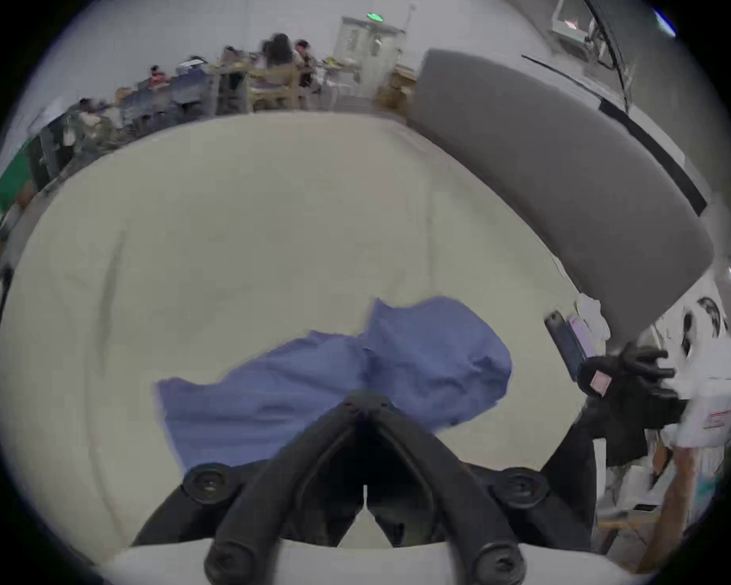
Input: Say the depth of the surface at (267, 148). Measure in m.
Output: 0.543 meters
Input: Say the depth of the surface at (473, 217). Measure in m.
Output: 0.555 meters
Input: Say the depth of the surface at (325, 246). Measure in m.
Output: 0.365 meters
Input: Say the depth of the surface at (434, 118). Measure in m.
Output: 0.873 meters
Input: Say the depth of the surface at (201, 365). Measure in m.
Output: 0.216 meters
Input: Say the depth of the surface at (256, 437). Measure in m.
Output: 0.144 meters
